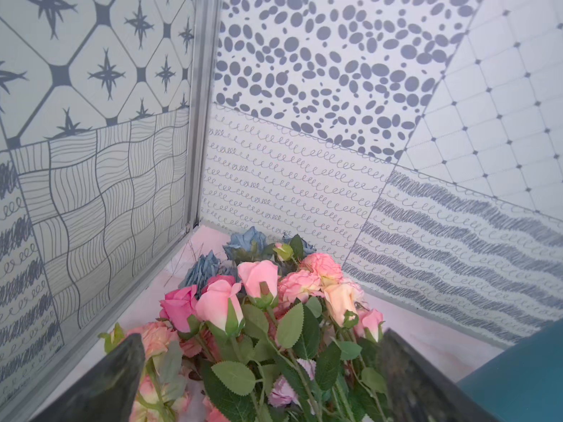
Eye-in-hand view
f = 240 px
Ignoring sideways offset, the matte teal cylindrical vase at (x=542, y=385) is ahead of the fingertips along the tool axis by 3.8 inches.
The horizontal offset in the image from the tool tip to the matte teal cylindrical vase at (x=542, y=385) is 12.7 inches right.
